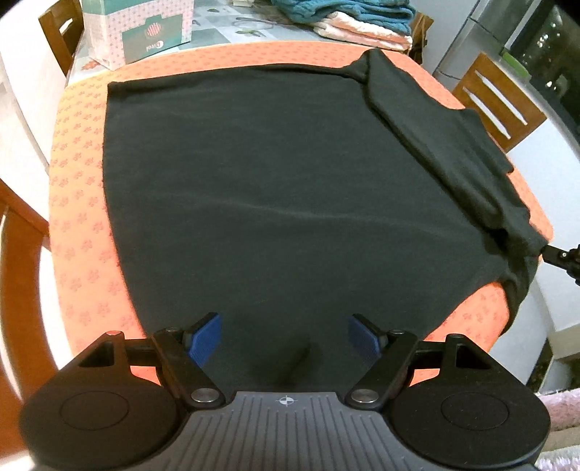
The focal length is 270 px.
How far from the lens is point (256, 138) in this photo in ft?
0.86

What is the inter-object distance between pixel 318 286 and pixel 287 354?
5.8 cm

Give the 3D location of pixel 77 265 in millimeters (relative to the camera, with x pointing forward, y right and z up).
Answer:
(174, -170, -9)

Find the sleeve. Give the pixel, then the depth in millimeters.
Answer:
(482, 144), 397 millimeters

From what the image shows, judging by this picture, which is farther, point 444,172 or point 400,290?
point 444,172

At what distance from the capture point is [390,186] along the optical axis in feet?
0.91

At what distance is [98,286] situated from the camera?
172 mm

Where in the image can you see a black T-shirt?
[261,188]

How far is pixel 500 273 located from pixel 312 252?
0.24 metres

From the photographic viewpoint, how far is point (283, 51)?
1.262 feet

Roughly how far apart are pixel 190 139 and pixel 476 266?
0.34m

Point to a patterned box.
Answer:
(141,28)

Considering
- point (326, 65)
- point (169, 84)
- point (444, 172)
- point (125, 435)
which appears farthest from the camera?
point (326, 65)

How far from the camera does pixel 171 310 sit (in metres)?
0.18

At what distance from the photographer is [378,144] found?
306mm

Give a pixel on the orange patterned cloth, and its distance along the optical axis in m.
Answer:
(75, 152), 0.214 m

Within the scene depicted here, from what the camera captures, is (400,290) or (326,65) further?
(326,65)

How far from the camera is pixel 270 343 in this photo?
18.3cm

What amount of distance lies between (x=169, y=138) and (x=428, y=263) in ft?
0.94

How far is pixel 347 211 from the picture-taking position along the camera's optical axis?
24.7 centimetres

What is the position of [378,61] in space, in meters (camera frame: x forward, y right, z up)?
(0.371, 0.161, 0.339)
